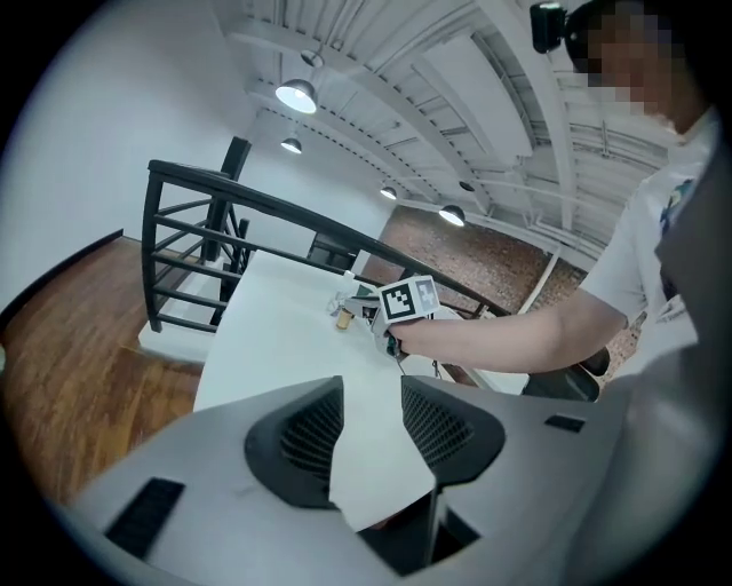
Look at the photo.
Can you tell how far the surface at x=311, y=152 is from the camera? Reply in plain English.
From the viewpoint of this photo, the surface at x=311, y=152 is 4.34 meters away.
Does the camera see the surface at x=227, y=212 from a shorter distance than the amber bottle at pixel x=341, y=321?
nope
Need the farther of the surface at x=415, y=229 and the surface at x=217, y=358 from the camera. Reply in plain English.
Looking at the surface at x=415, y=229 and the surface at x=217, y=358, the one further back is the surface at x=415, y=229.
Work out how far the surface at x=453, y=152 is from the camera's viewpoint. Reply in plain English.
The camera's distance to the surface at x=453, y=152 comes out to 2.36 meters.
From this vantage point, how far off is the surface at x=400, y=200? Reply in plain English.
The surface at x=400, y=200 lies at roughly 6.16 meters from the camera.
